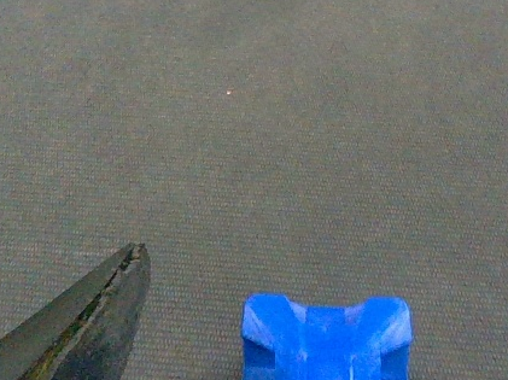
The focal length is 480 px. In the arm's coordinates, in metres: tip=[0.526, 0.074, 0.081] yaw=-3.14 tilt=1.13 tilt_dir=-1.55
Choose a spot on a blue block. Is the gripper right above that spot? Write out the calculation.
Blue block: pixel (320, 364)
Going straight down, the gripper lands at: (341, 298)
Gap right in the picture ≈ -0.005 m
Gap up in the picture ≈ -0.017 m
Picture right, in the arm's axes = (cos(yaw), sin(yaw)) = (cos(-3.14), sin(-3.14)) = (-1.000, -0.002)
Picture up, in the arm's axes = (-sin(yaw), cos(yaw)) = (0.002, -1.000)
Move = gap right × picture right + gap up × picture up = -0.005 × (-1.000, -0.002) + (-0.017) × (0.002, -1.000) = (0.005, 0.017) m
Target = tip + move = (0.526, 0.074) + (0.005, 0.017) = (0.531, 0.091) m
Length of the move = √(0.005² + 0.017²) = 0.018 m
Lined up (within 0.02 m)? 0.018 < 0.02, so yes
